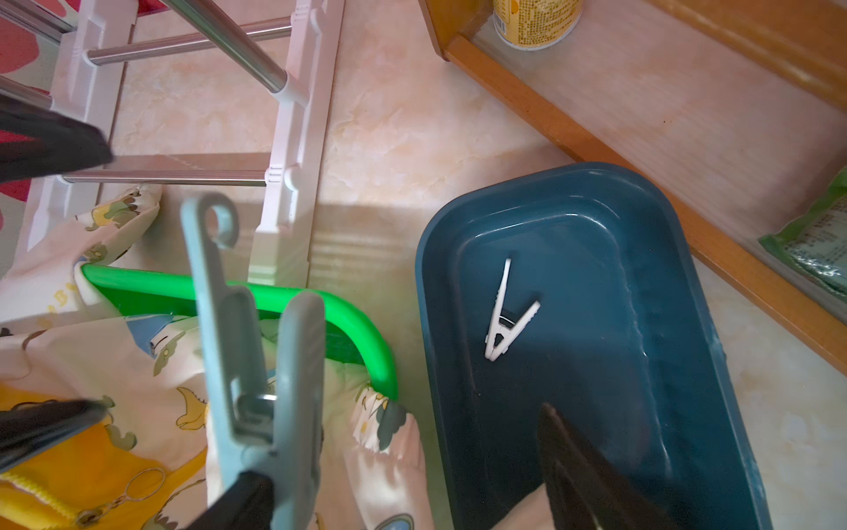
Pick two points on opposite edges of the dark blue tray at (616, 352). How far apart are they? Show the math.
Actual span ≈ 16.6 cm
Edges: (431, 390), (717, 338)
Span in pixels = √((717 − 431)² + (390 − 338)²) = 291 px
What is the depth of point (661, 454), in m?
0.214
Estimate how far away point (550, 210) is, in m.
0.248
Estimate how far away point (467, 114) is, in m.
0.287
